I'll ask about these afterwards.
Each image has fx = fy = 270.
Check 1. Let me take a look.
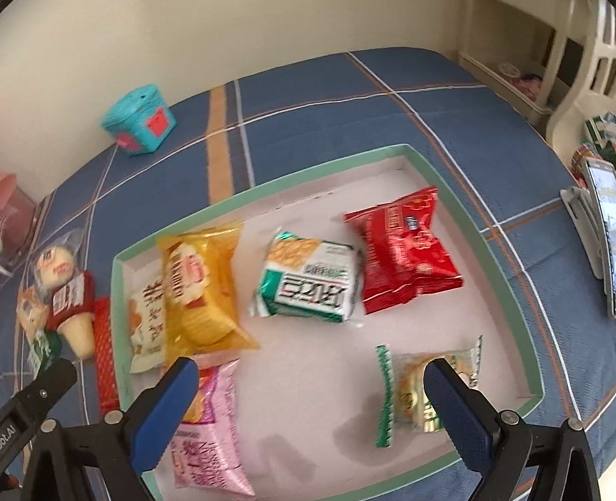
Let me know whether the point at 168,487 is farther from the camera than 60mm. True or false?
True.

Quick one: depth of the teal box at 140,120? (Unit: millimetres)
282

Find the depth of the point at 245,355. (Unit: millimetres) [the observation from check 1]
180

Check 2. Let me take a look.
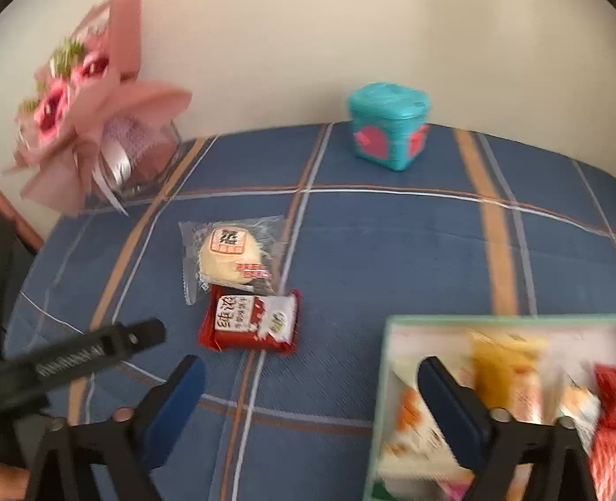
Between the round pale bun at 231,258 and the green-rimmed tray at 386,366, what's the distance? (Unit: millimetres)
146

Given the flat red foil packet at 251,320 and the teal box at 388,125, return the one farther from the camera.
teal box

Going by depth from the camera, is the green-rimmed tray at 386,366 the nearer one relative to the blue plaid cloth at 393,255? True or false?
True.

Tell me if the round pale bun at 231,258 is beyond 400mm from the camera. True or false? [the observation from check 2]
False.

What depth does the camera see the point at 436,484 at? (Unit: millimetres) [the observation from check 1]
116

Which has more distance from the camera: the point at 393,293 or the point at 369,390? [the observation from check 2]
point at 393,293

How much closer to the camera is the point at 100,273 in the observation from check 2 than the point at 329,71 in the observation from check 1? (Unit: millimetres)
54

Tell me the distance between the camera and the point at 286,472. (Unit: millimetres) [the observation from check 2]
146

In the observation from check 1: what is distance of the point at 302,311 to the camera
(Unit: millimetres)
163

